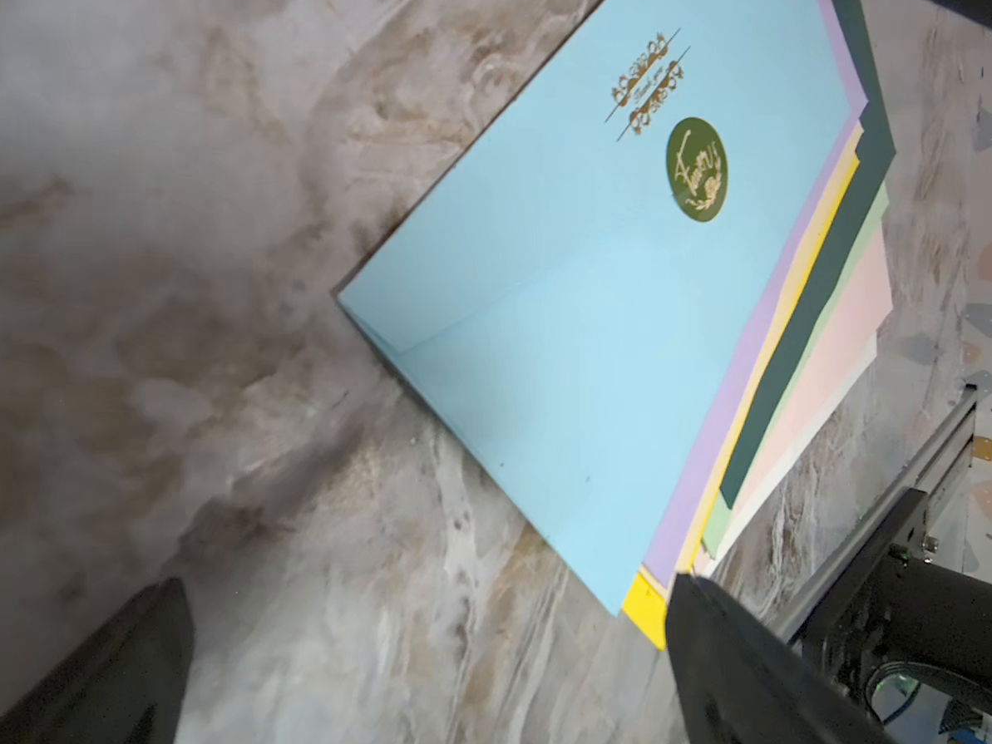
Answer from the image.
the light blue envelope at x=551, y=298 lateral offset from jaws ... 3 centimeters to the right.
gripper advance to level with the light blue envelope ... 7 centimeters.
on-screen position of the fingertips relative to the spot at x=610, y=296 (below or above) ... Below.
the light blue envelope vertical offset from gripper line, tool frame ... 2 centimeters up.
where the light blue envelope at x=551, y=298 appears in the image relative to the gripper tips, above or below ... Above.
